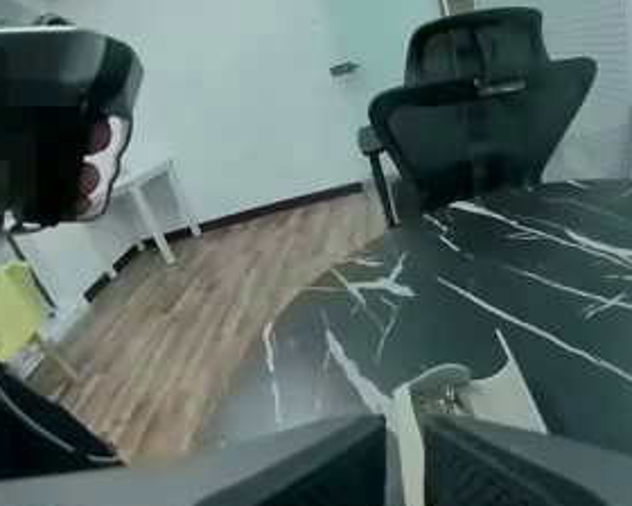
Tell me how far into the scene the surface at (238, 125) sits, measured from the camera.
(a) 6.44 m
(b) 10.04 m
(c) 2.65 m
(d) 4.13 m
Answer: (c) 2.65 m
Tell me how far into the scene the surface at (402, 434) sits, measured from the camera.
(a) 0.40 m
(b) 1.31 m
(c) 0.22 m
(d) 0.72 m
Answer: (c) 0.22 m
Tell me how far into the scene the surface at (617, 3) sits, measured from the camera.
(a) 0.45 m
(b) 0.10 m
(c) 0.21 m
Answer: (a) 0.45 m
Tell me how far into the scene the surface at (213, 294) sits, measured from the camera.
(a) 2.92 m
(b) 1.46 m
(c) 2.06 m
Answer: (c) 2.06 m
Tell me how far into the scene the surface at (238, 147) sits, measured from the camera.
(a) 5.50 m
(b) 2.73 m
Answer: (b) 2.73 m
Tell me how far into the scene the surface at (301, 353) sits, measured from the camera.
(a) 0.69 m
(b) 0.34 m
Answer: (b) 0.34 m
